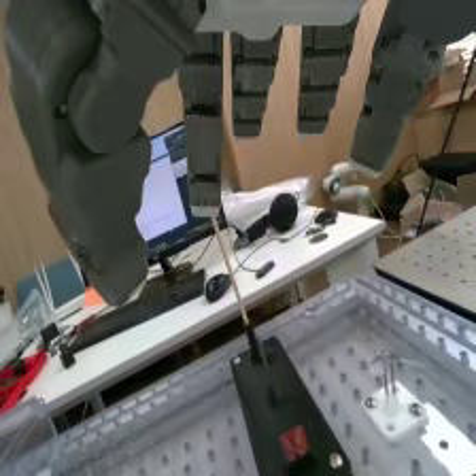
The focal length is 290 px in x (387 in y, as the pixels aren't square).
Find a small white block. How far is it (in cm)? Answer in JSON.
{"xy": [396, 413], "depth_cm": 24.0}
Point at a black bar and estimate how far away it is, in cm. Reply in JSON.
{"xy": [279, 409], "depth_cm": 29.1}
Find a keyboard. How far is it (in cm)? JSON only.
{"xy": [139, 315], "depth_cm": 87.2}
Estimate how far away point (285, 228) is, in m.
1.06
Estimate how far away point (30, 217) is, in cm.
258.1
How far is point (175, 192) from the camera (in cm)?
104.8
